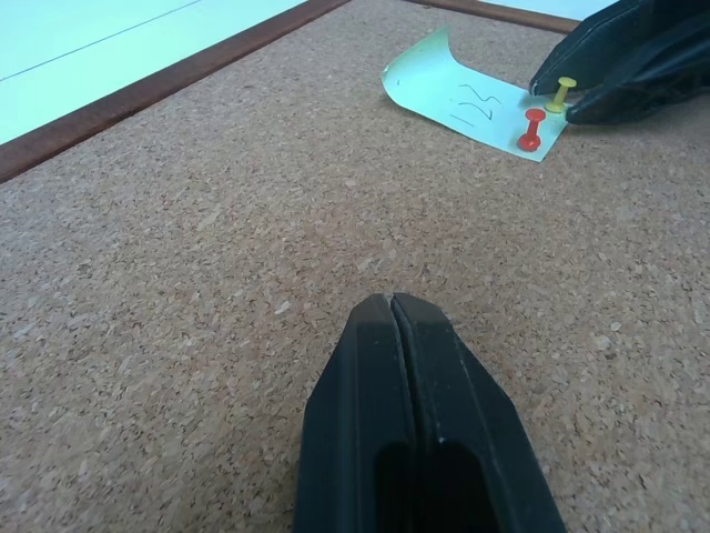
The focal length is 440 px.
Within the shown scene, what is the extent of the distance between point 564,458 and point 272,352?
66 millimetres

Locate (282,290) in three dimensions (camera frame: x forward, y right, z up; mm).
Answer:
(114, -19, -5)

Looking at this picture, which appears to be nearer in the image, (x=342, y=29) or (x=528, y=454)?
(x=528, y=454)

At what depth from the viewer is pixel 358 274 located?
118 millimetres

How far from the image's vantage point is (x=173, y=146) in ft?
0.51

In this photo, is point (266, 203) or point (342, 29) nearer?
point (266, 203)

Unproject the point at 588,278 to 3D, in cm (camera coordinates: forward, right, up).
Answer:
(11.9, 6.4, -0.2)

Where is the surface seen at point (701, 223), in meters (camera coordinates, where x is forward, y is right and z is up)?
(0.134, 0.108, 0.015)

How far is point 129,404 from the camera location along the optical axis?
0.09 meters

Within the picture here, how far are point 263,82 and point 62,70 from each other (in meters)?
0.11

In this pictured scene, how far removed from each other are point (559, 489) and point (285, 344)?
64mm

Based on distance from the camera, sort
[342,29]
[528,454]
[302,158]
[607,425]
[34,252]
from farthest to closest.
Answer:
[342,29], [302,158], [34,252], [607,425], [528,454]

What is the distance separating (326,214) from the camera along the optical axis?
0.439ft

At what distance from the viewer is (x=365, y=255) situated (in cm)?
12.3

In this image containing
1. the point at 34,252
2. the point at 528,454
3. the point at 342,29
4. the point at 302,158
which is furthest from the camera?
the point at 342,29

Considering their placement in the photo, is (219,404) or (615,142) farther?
(615,142)

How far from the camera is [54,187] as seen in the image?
0.461 feet

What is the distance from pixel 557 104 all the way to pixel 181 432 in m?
0.18

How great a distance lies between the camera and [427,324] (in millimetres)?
83

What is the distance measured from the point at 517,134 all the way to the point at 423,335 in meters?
0.12

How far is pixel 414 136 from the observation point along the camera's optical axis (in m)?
0.16

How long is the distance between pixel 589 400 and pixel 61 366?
11.8cm

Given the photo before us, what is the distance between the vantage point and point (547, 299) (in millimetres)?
114
